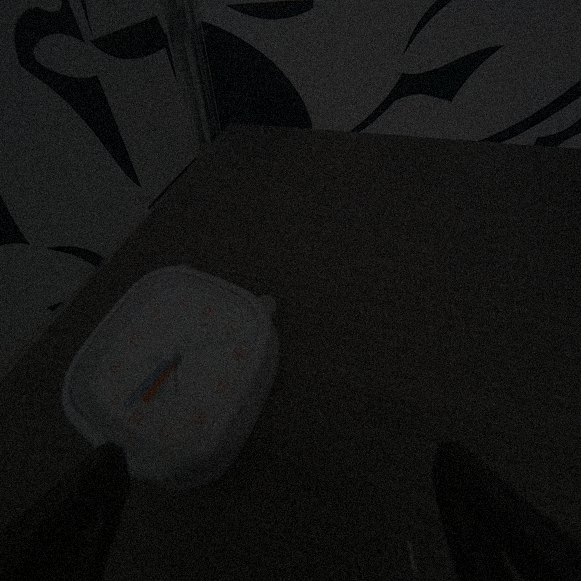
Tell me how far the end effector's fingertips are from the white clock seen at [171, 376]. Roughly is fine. Approx. 8 cm.
